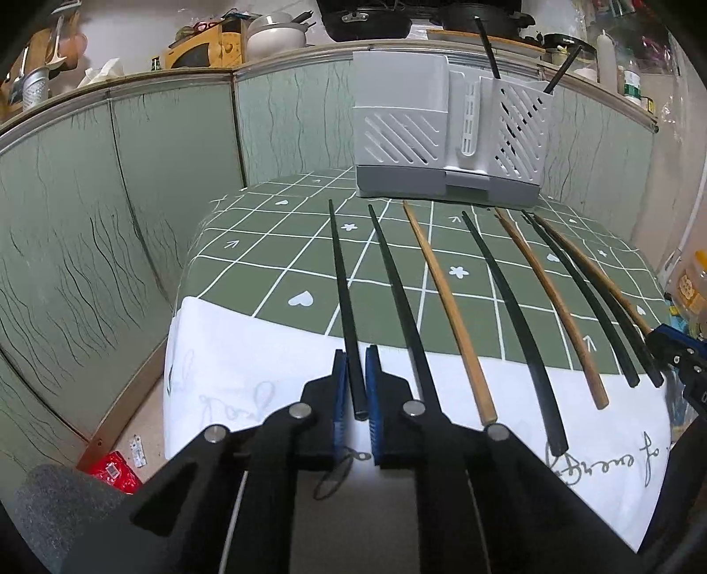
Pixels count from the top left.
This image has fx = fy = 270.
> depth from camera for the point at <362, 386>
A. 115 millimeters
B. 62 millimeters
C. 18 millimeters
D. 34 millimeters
A.
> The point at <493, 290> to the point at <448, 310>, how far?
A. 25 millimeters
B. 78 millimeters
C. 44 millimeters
C.
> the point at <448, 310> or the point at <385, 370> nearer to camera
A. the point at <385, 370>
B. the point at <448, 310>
A.
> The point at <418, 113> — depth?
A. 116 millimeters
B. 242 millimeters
B.
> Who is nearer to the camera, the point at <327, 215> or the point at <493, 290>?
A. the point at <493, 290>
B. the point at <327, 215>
A.
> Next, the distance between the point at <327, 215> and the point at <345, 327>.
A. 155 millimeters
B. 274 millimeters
A.
